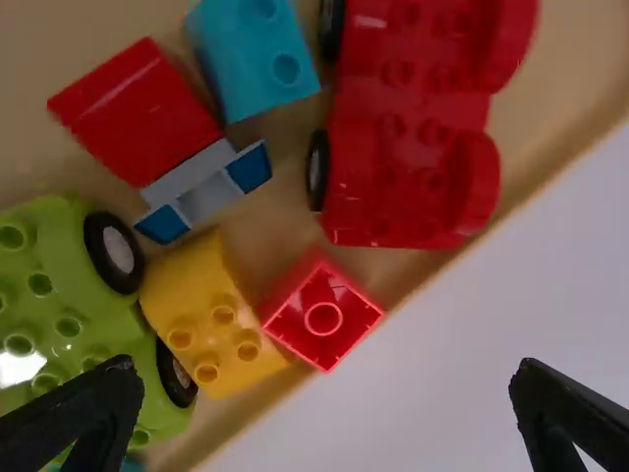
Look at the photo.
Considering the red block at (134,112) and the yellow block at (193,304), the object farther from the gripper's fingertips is the red block.
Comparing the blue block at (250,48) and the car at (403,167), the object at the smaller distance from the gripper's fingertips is the car.
